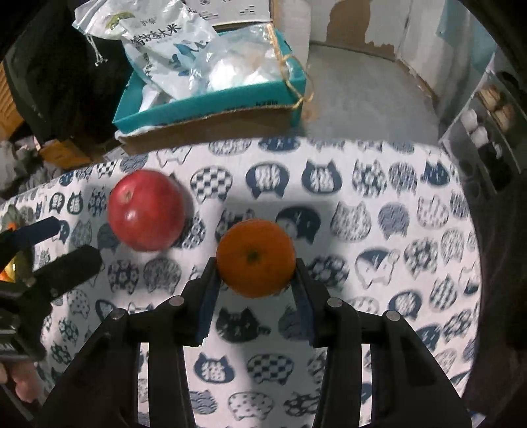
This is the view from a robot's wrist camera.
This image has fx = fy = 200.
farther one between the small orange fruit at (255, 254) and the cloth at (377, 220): cloth
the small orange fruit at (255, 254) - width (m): 0.042
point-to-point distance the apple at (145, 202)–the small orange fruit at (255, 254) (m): 0.093
